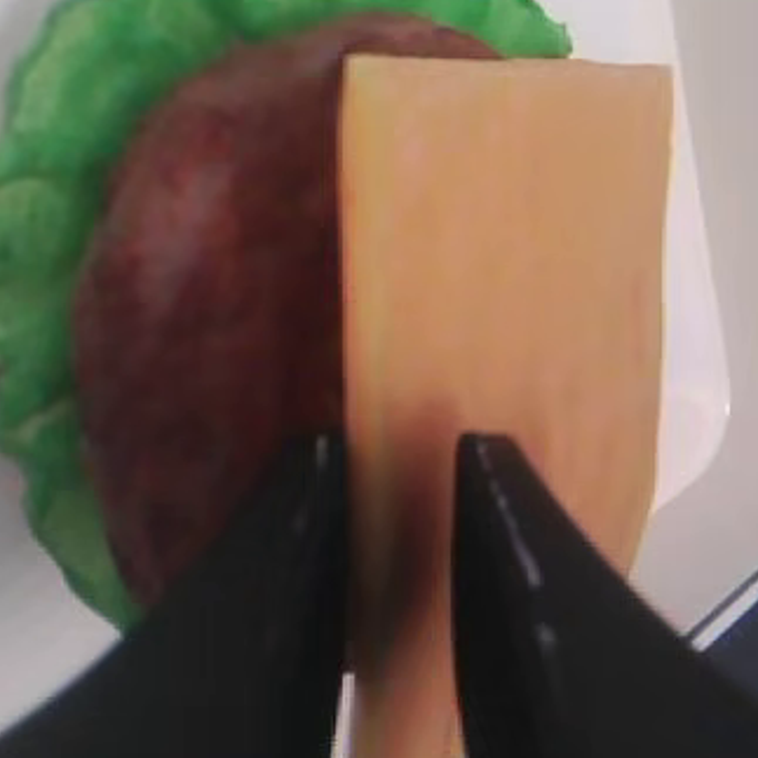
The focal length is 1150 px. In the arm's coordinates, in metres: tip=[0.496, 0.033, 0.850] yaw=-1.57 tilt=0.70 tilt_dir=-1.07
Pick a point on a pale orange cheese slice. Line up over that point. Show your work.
Pale orange cheese slice: pixel (501, 184)
Going straight down, the gripper lands at: (407, 479)
Gap right in the image ≈ 0.016 m
Gap up in the image ≈ 0.031 m
Image right, in the arm's axes = (cos(yaw), sin(yaw)) = (cos(-1.57), sin(-1.57)) = (0.001, -1.000)
Image up, in the arm's axes = (-sin(yaw), cos(yaw)) = (1.000, 0.001)
Move = gap right · image right + gap up · image up = 0.016 · (0.001, -1.000) + 0.031 · (1.000, 0.001) = (0.031, -0.016) m
New position = tip + move = (0.496, 0.033) + (0.031, -0.016) = (0.527, 0.017) m
Distance to move = √(0.031² + (-0.016)²) = 0.035 m
Lined up to begin with (within 0.02 m)? 0.035 ≥ 0.02, so no
